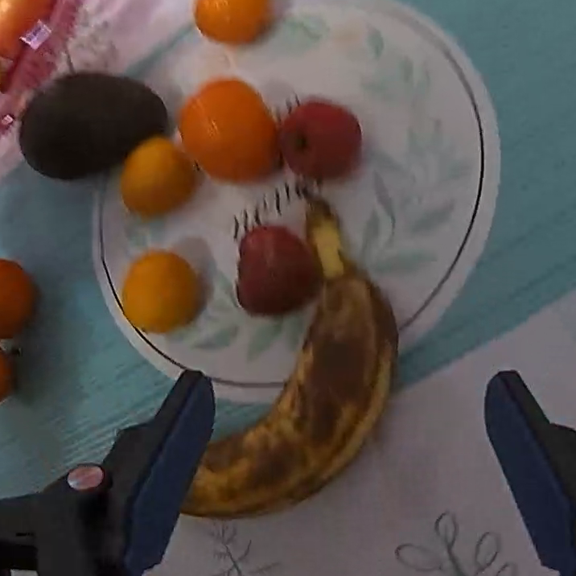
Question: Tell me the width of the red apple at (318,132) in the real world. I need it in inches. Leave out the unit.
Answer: 1.2

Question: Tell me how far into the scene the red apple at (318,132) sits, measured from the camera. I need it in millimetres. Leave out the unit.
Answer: 180

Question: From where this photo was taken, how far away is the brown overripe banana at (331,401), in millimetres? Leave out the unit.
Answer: 152

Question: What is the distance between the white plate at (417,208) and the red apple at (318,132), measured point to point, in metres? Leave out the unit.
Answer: 0.048

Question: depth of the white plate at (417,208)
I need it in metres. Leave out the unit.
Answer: 0.190

